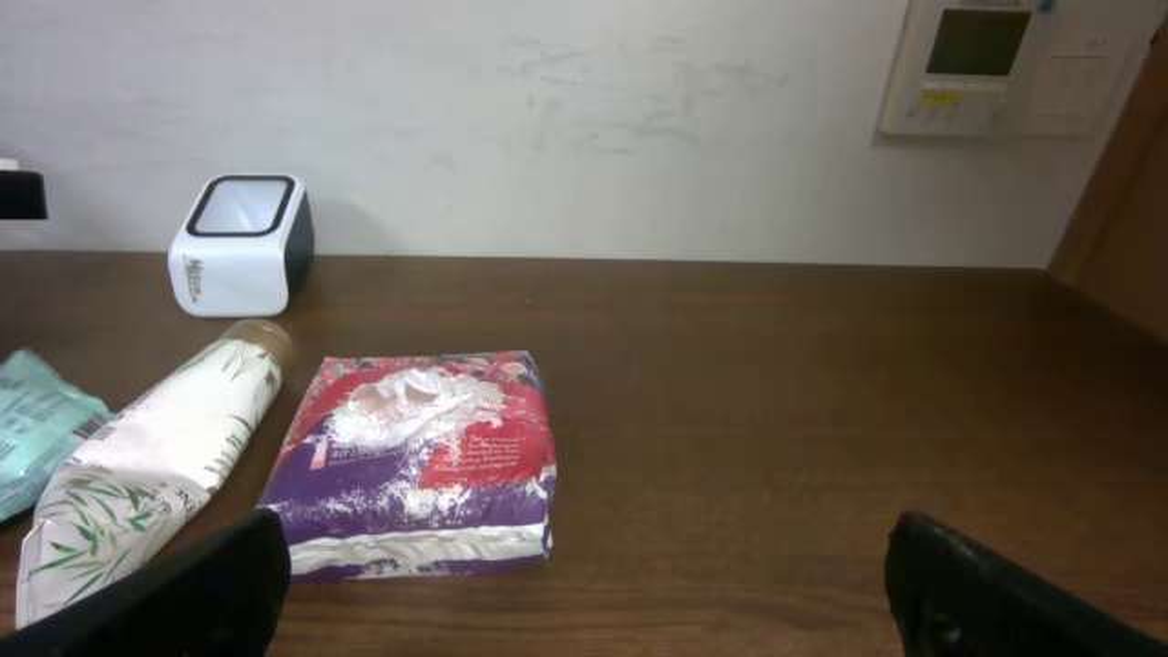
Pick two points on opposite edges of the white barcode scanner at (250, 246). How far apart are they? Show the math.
True size ~ 11.3 cm
Endpoints: (172, 246), (312, 246)
Apparent size = 312 - 172 = 140 px
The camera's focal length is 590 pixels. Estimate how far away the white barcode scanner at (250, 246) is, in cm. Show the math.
Distance from the camera = focal length * true size / apparent size = 590 * 11.3 / 140 = 47.6 cm
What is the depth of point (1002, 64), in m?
0.550
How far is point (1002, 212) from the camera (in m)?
0.631
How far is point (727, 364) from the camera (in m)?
0.465
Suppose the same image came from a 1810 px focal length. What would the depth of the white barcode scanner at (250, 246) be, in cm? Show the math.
Distance from the camera = focal length * true size / apparent size = 1810 * 11.3 / 140 = 146.1 cm
